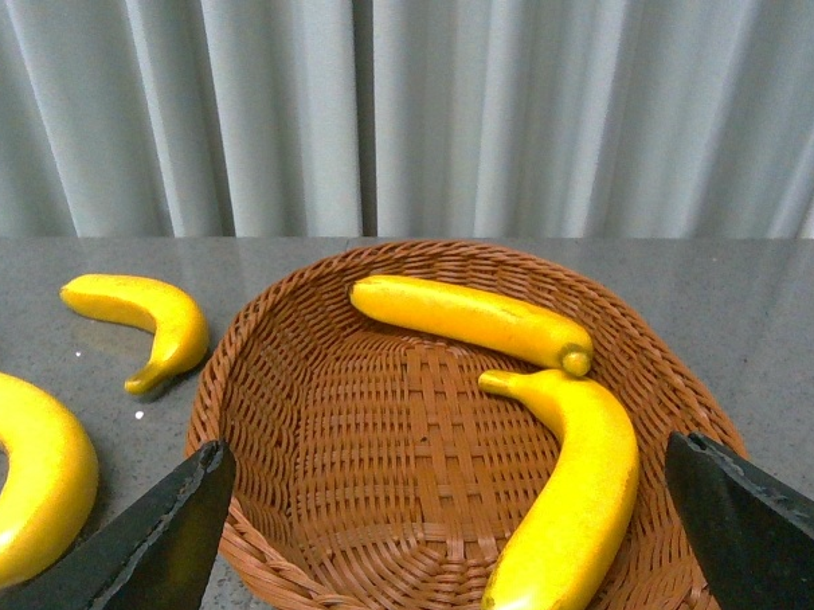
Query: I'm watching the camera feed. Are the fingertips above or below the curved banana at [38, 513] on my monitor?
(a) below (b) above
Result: b
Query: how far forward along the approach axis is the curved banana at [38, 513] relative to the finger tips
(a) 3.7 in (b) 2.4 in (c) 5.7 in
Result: a
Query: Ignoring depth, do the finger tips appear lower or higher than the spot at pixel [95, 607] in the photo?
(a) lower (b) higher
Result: b
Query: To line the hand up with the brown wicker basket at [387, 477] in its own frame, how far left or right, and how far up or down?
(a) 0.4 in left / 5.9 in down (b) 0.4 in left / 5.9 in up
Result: a
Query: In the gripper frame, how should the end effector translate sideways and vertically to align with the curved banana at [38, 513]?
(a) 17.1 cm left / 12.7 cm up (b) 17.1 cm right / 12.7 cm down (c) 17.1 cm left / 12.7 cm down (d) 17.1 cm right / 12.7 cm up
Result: c
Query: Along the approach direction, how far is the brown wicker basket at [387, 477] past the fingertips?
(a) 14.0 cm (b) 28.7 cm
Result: a
